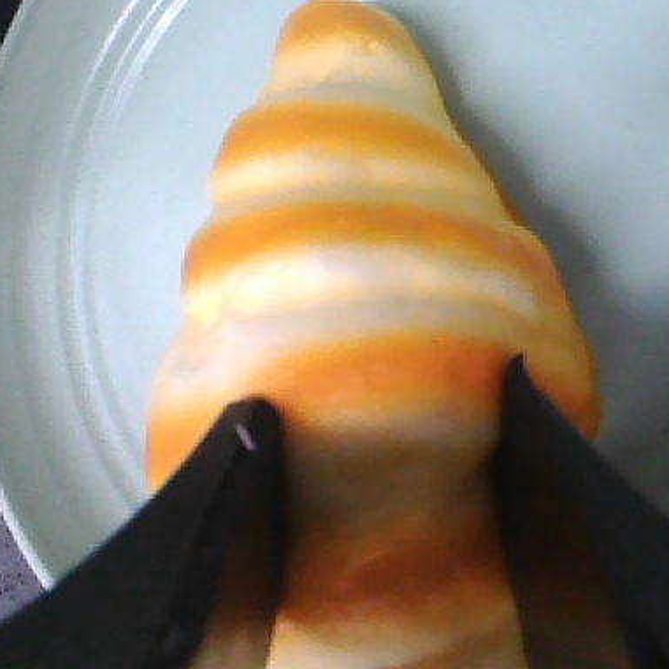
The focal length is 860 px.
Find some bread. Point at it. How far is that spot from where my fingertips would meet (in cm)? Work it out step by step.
Where the fingertips would meet: at (392, 464), depth: about 11.7 cm
Bread: at (366, 290), depth: about 11.8 cm
Forward = object depth - fingertip depth = 11.8 - 11.7 = 0.1 cm
Right of the fingertips: about -0.4 cm
Down from the fingertips: about -2.3 cm
Total distance = sqrt(forward^2 + right^2 + down^2) = sqrt(0.1^2 + (-0.4)^2 + (-2.3)^2) = 2.3 cm
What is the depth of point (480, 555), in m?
0.076
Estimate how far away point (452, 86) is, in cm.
18.3
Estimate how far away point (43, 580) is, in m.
0.185
